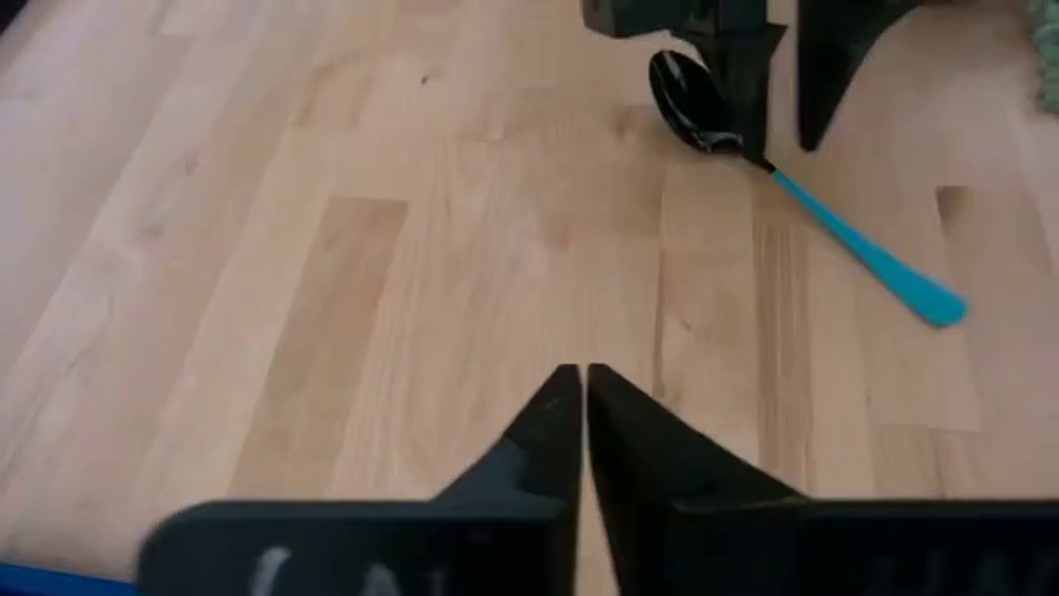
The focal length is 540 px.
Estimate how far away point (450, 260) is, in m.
0.281
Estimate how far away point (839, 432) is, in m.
0.228
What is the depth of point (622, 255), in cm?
27.3
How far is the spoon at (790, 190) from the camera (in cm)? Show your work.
Physical size ≈ 19.5 cm
Opposite edges: (651, 66), (943, 327)
Size in pixels = √((943 - 651)² + (327 - 66)²) = 392 px
Distance from the camera = focal length · physical size / size in pixels = 540 · 19.5 / 392 = 26.9 cm
